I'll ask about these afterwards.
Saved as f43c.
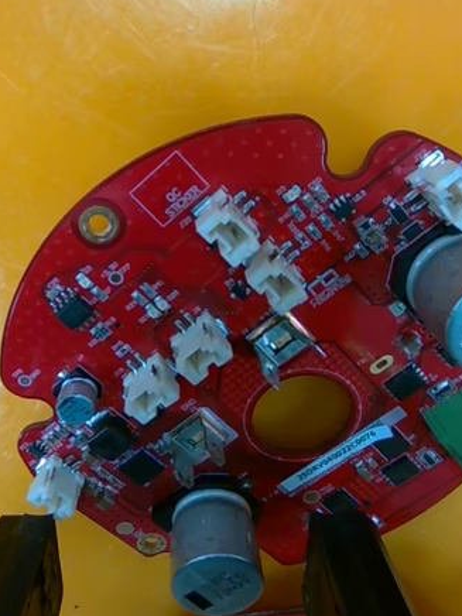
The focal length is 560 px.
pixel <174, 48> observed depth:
3 inches
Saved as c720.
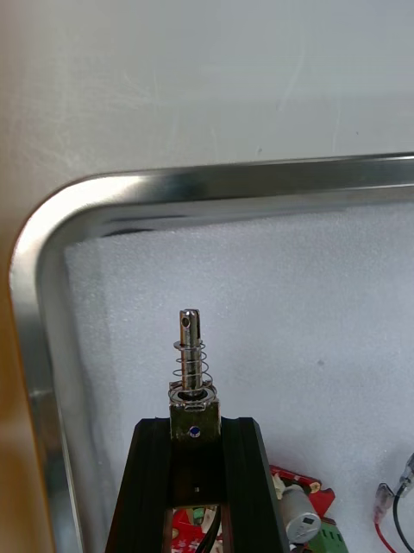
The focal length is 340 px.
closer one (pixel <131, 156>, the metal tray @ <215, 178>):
The metal tray @ <215, 178>
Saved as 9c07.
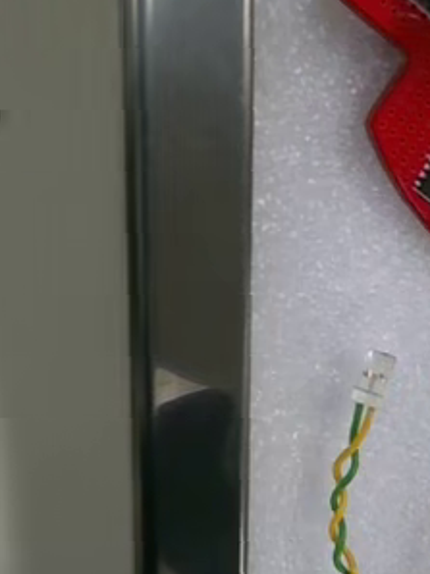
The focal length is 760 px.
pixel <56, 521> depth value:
6 inches
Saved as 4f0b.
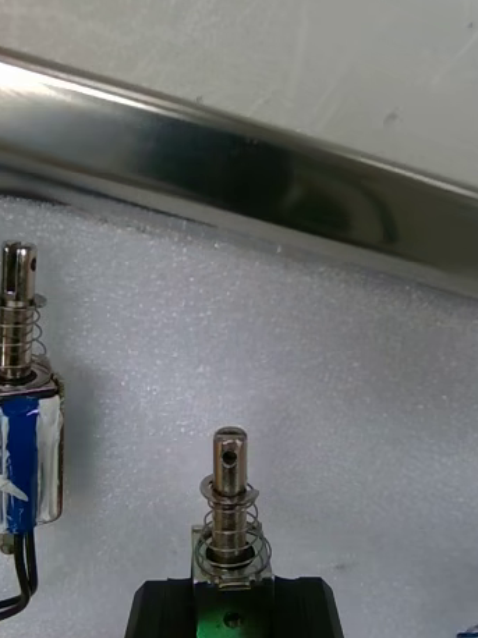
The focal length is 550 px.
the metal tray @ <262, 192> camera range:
3 inches
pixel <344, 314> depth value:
4 inches
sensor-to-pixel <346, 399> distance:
5 inches
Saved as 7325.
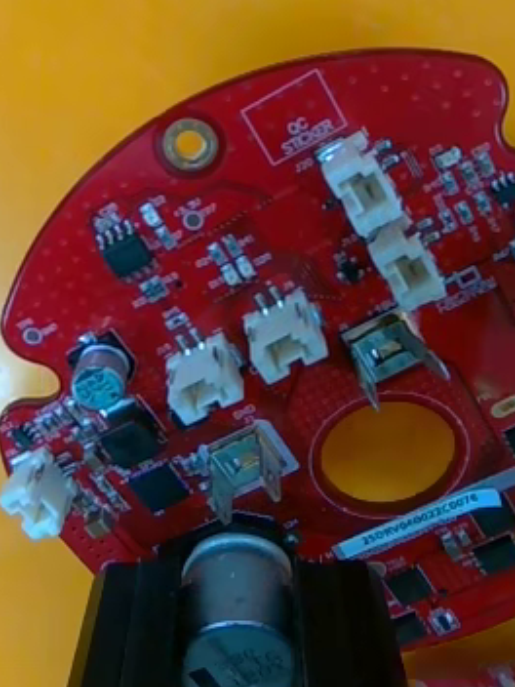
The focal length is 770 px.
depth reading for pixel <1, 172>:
5 inches
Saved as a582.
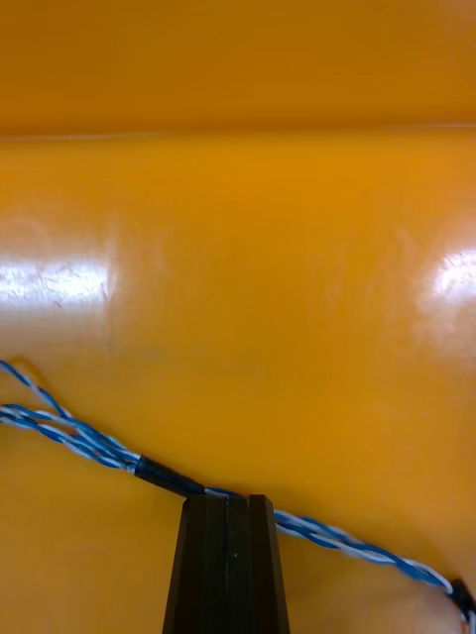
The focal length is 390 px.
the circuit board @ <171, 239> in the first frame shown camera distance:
3 inches
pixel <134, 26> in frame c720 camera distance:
5 inches
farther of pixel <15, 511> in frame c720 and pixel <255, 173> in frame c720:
Pixel <15, 511> in frame c720
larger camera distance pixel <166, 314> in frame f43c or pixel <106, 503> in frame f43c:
Pixel <106, 503> in frame f43c
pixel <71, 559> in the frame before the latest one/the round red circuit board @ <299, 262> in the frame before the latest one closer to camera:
The round red circuit board @ <299, 262> in the frame before the latest one
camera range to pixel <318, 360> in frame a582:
4 inches
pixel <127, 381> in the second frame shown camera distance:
6 inches
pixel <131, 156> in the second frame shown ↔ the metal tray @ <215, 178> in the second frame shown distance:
2 inches
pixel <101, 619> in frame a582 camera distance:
4 inches
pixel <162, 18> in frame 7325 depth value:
4 inches
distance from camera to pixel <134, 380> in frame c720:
6 inches
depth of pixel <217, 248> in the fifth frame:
4 inches
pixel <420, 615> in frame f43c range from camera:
5 inches
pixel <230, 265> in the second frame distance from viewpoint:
6 inches
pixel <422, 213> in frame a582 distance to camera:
4 inches
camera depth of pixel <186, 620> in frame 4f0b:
3 inches
